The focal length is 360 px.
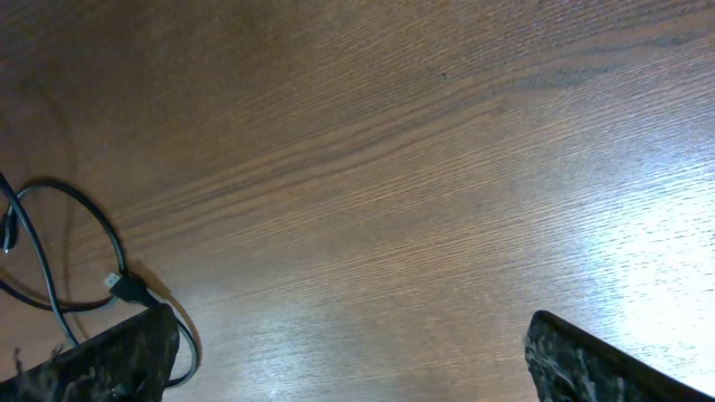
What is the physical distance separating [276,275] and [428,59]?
0.656 feet

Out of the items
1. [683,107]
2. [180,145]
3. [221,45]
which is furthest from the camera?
[180,145]

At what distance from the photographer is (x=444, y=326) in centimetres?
28.0

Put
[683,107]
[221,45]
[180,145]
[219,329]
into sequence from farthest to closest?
1. [219,329]
2. [180,145]
3. [221,45]
4. [683,107]

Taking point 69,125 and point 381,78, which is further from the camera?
point 69,125

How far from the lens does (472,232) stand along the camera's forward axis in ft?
0.823

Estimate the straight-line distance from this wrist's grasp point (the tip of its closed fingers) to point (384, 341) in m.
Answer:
0.219

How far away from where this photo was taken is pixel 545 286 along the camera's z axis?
0.826 ft

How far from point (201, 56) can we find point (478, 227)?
0.226 metres

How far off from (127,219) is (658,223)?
398 millimetres

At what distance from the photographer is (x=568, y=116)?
214 millimetres

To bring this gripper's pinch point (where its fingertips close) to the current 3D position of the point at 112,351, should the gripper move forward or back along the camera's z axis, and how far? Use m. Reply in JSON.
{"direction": "back", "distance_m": 0.026}

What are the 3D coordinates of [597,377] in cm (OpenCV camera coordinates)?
(4.8, 3.5, 7.0)

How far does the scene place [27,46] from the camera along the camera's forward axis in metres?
0.281

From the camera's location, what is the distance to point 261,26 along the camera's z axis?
0.237 meters

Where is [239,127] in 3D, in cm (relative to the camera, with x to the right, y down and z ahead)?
(-8.3, -5.2, 26.4)

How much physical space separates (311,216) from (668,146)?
0.750ft

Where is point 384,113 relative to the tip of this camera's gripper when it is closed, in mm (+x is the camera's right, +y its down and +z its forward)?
(20, -91, 143)

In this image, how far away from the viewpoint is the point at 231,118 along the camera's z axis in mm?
263

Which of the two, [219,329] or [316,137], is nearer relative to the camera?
[316,137]

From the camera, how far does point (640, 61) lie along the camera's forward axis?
19.8cm

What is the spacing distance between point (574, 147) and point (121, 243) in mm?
369

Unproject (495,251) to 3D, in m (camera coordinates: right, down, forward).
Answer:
(0.098, 0.036, 0.251)

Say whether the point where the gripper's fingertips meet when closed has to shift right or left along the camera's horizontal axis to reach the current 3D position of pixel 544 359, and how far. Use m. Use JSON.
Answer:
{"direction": "right", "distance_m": 0.047}

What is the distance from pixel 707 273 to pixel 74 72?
467 millimetres

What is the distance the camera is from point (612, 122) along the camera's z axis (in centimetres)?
21.0

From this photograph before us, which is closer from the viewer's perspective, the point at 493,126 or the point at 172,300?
the point at 493,126
